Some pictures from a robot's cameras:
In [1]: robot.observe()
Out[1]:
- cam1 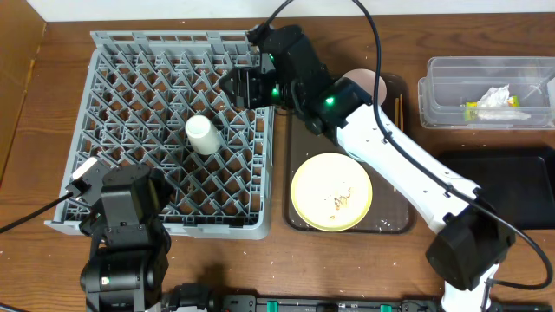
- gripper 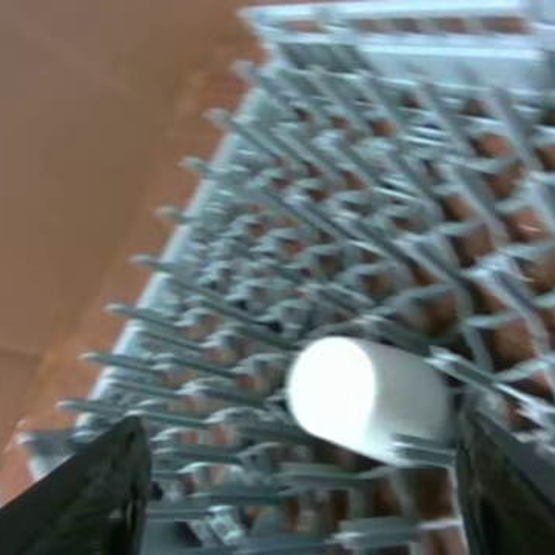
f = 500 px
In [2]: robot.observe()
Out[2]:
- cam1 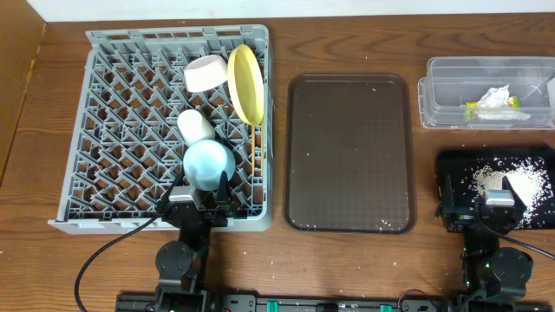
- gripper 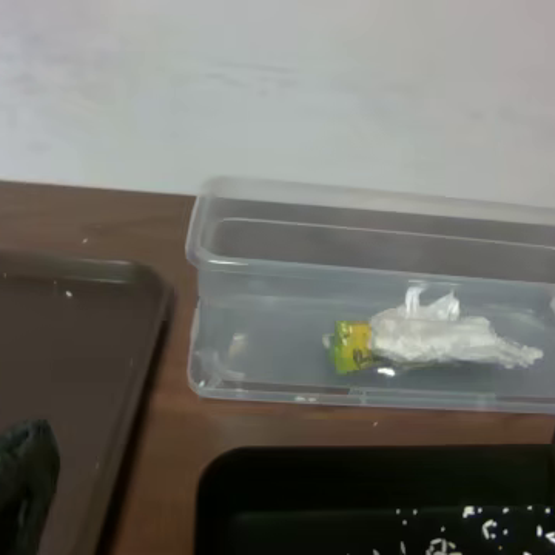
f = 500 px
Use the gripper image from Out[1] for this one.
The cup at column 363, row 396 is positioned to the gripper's right.
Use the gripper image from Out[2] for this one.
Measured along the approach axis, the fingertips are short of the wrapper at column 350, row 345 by 212 millimeters.
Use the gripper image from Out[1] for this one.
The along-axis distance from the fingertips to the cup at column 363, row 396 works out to 149 millimeters.
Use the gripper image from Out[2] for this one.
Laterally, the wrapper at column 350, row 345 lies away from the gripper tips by 37 millimeters right.
